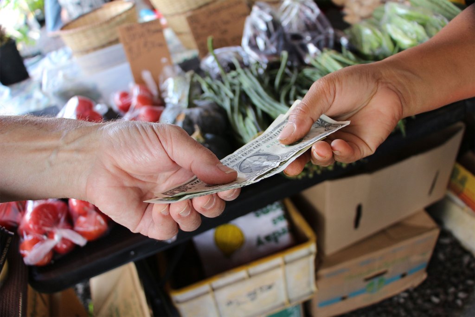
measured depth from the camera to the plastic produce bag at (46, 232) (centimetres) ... 77
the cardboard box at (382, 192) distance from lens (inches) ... 39
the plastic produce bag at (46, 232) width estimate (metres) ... 0.12
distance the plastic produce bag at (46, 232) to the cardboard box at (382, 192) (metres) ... 0.71
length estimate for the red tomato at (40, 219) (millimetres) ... 80
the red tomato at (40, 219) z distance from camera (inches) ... 31
